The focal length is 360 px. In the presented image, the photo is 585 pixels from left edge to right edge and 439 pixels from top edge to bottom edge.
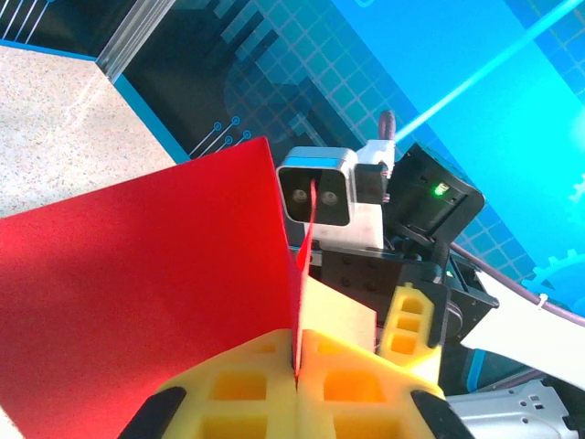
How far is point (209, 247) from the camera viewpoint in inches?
6.83

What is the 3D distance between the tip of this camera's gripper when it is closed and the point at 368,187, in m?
0.120

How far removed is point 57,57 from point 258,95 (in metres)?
0.360

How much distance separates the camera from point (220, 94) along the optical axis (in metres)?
0.723

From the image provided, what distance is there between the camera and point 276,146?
0.718 metres

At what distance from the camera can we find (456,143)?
61.5 centimetres

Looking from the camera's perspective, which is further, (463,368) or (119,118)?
(463,368)

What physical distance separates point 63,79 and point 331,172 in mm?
618

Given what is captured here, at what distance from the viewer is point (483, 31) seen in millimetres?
561

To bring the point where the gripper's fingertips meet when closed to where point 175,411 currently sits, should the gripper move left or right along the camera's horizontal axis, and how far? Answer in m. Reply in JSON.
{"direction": "left", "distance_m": 0.019}

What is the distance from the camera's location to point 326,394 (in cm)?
6.4

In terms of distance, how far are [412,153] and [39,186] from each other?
0.447 metres

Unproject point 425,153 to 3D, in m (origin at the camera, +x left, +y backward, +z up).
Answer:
(-0.096, -0.256, 0.047)

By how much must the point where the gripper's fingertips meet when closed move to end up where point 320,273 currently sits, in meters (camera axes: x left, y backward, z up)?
(-0.017, -0.140, -0.002)

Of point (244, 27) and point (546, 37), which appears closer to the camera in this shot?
point (546, 37)

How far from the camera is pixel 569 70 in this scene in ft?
1.772

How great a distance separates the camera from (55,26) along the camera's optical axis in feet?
1.995

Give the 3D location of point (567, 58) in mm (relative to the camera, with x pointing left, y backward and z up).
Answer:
(-418, -537, 244)

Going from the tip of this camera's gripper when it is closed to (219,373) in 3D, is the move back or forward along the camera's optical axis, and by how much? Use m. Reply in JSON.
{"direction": "back", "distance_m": 0.025}

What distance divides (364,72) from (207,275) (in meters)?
0.568

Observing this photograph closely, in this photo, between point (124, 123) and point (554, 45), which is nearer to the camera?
point (554, 45)

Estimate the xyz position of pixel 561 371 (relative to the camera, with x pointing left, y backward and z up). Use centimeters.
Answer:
(-24.6, -32.2, -14.0)

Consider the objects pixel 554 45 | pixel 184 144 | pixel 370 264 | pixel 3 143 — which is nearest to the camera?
pixel 370 264

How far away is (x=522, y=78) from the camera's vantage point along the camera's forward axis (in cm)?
56.1

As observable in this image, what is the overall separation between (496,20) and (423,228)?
1.570 ft

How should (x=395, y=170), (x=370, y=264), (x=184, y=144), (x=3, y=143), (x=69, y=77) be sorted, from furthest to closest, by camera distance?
1. (x=184, y=144)
2. (x=69, y=77)
3. (x=3, y=143)
4. (x=395, y=170)
5. (x=370, y=264)

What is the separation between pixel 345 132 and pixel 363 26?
0.593 feet
